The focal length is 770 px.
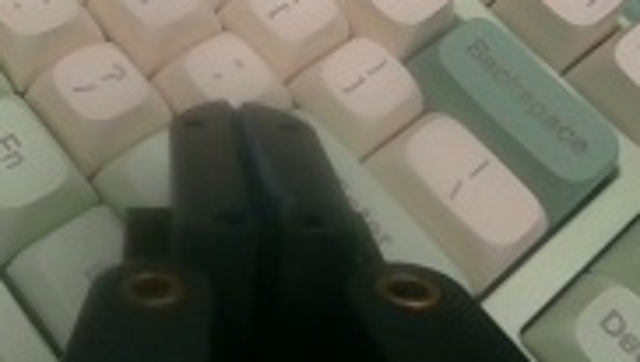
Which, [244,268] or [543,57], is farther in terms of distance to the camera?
[543,57]

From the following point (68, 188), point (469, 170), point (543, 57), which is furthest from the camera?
point (543, 57)

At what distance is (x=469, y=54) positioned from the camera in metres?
0.138

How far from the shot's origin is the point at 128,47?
0.124 m

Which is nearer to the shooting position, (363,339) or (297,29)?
(363,339)

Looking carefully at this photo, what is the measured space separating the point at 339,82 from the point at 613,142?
0.046 meters

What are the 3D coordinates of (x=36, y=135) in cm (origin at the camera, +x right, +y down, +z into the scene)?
(-4.2, -0.7, 10.9)

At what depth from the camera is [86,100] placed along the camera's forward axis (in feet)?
0.371

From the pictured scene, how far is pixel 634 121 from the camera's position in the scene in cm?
14.8

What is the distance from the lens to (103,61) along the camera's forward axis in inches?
4.63

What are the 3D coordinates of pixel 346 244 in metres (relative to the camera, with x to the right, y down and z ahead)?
(0.002, 0.006, 0.078)

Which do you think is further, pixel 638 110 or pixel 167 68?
pixel 638 110

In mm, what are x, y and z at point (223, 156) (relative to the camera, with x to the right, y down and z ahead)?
(-11, -3, 89)

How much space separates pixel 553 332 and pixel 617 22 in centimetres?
6.5

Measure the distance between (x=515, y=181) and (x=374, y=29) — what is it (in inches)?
1.38

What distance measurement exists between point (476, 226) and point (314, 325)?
0.053m

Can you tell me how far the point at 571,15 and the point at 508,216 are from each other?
4.3cm

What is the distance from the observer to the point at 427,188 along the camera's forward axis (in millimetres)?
126

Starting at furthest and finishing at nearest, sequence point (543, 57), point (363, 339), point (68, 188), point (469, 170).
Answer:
point (543, 57) → point (469, 170) → point (68, 188) → point (363, 339)

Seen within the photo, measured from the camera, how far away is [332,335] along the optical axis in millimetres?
77

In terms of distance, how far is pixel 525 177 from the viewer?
5.27 inches

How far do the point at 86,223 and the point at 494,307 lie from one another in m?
0.064

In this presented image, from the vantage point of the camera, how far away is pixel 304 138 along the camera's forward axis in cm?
9.4
